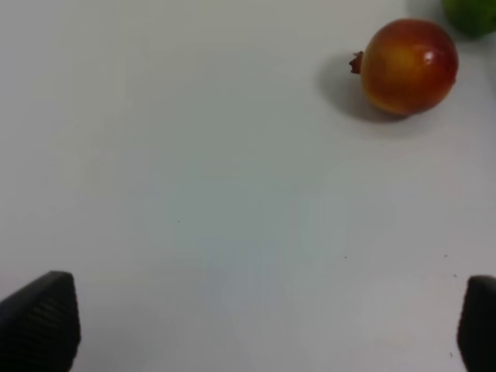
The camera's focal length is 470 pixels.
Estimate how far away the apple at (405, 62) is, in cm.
40.0
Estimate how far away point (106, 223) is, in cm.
40.0
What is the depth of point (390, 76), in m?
0.394
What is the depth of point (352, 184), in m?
0.410
